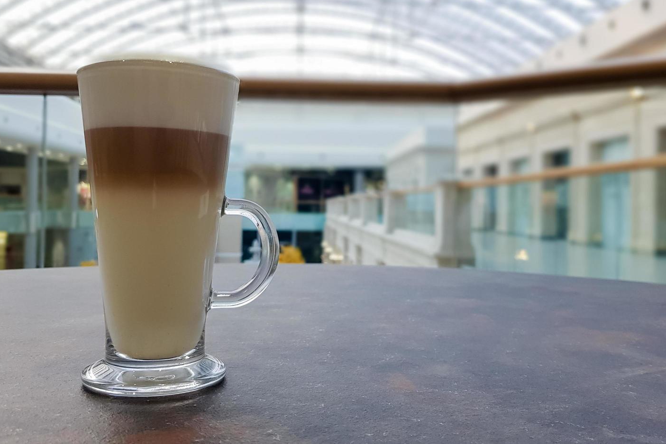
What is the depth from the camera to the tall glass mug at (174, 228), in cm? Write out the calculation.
Opposite edges: (176, 60), (180, 395)
True span parallel to the image plane ≈ 20.2 cm
Span in the image = √((180 - 176)² + (395 - 60)²) = 335 px
Focal length ≈ 620 px
Depth = focal length × true span / span in the image = 620 × 20.2 / 335 = 37.4 cm
